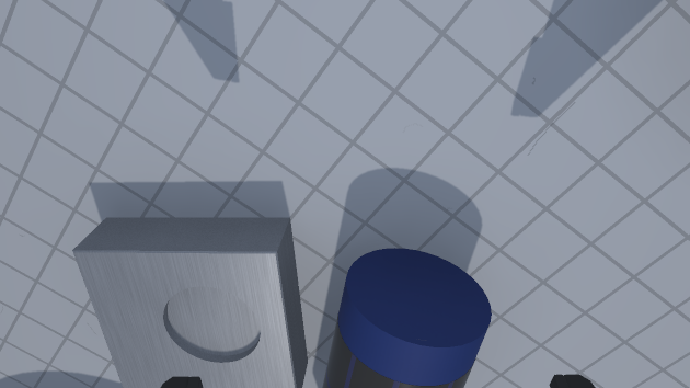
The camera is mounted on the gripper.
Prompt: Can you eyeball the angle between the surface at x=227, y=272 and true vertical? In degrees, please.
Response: 90 deg

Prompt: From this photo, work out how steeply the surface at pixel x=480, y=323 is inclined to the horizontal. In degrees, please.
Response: 90 deg

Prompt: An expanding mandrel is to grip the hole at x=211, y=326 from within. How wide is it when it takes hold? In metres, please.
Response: 0.034 m

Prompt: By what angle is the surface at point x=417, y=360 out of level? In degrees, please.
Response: 1 deg

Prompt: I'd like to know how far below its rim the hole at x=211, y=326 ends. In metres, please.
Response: 0.003 m

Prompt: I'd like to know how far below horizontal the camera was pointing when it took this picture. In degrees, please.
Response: 62 deg

